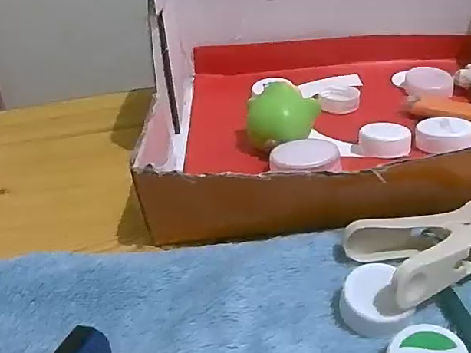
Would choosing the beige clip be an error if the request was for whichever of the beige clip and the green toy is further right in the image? No.
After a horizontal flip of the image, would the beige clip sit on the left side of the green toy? Yes.
